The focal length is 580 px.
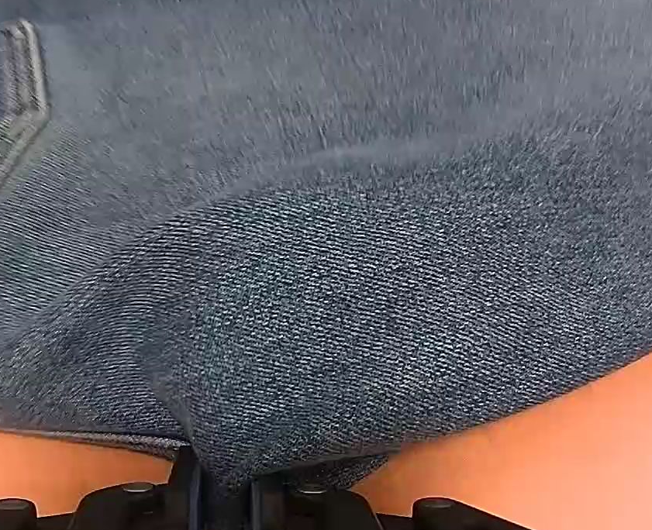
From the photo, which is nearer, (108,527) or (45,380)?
(108,527)

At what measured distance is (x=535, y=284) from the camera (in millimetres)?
126

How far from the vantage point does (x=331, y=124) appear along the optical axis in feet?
0.54

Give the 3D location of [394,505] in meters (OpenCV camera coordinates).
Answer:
(0.017, 0.055, 0.125)

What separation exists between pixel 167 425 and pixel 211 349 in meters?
0.02

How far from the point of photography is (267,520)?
94mm

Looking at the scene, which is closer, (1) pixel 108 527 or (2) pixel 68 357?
(1) pixel 108 527

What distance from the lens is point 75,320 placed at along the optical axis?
0.436ft

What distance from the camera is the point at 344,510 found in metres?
0.09

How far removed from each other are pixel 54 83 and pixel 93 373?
103 mm

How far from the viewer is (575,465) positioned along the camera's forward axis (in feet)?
0.44

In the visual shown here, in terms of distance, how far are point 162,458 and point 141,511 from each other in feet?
0.13

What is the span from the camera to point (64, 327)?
13.3 centimetres

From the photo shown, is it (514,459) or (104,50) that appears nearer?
(514,459)

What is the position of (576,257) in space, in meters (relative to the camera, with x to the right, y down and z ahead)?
(0.061, -0.003, 0.130)

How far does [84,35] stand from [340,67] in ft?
0.32

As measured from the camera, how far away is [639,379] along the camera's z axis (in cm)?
14.3

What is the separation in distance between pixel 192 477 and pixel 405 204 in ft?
0.25

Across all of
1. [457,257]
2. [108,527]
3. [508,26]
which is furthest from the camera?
[508,26]

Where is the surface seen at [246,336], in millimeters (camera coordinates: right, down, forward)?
(-17, 15, 121)

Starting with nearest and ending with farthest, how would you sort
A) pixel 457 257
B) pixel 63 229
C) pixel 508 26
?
pixel 457 257, pixel 63 229, pixel 508 26

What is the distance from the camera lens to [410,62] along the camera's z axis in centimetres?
17.3
